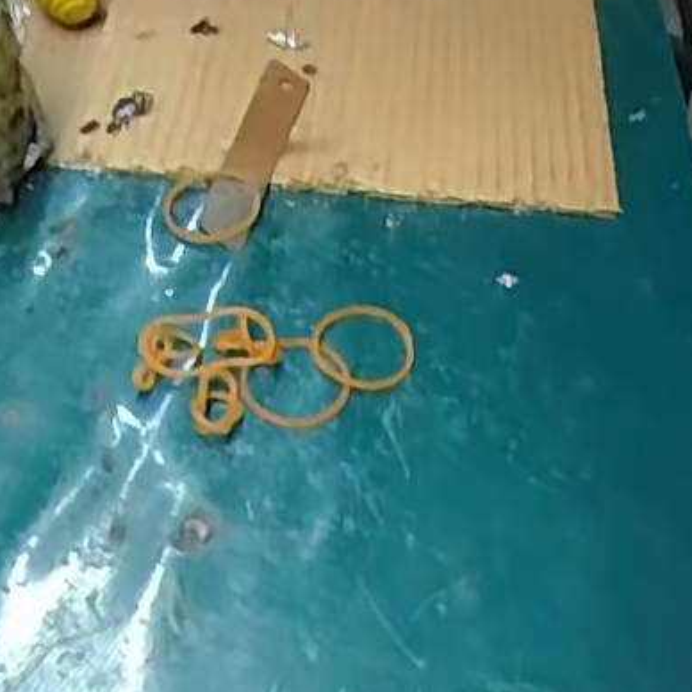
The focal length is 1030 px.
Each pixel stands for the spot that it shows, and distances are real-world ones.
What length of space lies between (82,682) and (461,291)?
16.2 centimetres

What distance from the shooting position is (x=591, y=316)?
321mm

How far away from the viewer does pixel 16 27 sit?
1.081 ft

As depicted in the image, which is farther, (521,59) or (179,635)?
(521,59)

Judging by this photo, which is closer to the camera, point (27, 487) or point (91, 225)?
point (27, 487)

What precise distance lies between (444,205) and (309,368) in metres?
0.083

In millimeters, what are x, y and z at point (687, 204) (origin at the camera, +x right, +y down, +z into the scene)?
(116, -48, 348)

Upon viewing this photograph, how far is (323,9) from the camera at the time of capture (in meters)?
0.411

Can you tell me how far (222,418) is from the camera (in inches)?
11.34

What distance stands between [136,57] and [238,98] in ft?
0.141

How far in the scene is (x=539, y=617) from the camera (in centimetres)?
25.9

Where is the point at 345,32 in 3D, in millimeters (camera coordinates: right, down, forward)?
(0, -122, 403)

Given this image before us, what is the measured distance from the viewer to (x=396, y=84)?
0.382 m

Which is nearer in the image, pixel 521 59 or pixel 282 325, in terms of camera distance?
pixel 282 325

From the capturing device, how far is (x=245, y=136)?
0.364m

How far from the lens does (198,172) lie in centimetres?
35.5

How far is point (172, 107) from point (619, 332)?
17.7 cm

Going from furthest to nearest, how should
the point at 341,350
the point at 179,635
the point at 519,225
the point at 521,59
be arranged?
the point at 521,59 > the point at 519,225 > the point at 341,350 > the point at 179,635

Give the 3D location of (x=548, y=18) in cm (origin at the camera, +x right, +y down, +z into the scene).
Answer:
(8.1, -13.1, 41.1)

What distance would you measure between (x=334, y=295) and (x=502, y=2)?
0.167m

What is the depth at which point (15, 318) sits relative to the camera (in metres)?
0.312

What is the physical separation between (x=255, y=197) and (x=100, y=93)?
78 millimetres

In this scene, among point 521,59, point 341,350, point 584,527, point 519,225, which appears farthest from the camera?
point 521,59
